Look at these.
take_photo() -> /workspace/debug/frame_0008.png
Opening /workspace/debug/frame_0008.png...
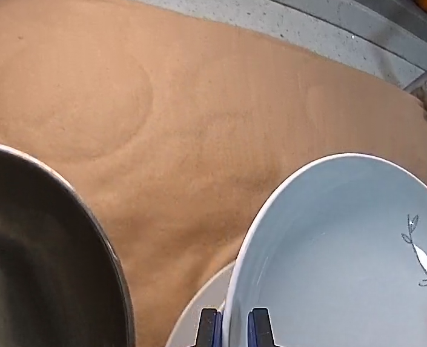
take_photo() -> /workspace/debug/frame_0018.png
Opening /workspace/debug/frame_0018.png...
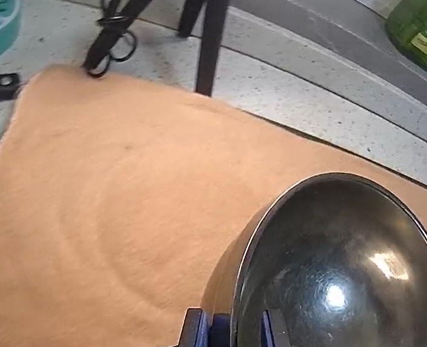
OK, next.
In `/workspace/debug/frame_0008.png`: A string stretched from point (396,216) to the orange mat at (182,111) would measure 16 cm.
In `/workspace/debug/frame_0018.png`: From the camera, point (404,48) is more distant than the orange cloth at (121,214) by 20 cm.
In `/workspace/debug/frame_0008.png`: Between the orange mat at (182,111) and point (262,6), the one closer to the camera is the orange mat at (182,111).
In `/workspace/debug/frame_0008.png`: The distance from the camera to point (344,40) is 50 cm.
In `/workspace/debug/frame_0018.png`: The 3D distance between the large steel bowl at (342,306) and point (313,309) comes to 2 cm.
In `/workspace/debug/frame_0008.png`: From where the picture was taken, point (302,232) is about 16 cm away.
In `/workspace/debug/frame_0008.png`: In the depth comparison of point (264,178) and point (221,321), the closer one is point (221,321).
